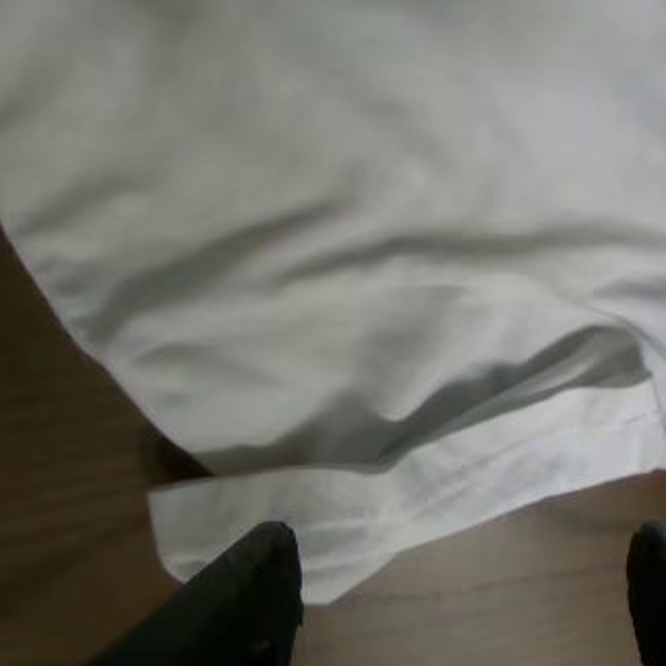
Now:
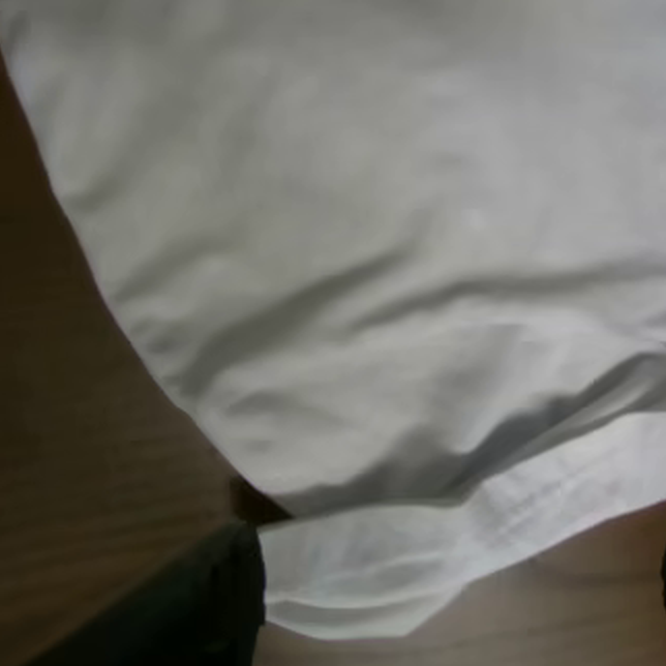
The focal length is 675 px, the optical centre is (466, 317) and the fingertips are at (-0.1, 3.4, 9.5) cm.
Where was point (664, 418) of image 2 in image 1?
[611, 395]
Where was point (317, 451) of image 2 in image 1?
[238, 409]
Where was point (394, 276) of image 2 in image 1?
[325, 228]
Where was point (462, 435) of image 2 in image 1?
[395, 401]
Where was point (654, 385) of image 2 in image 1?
[602, 360]
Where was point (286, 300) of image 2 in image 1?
[206, 248]
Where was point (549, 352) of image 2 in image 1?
[491, 319]
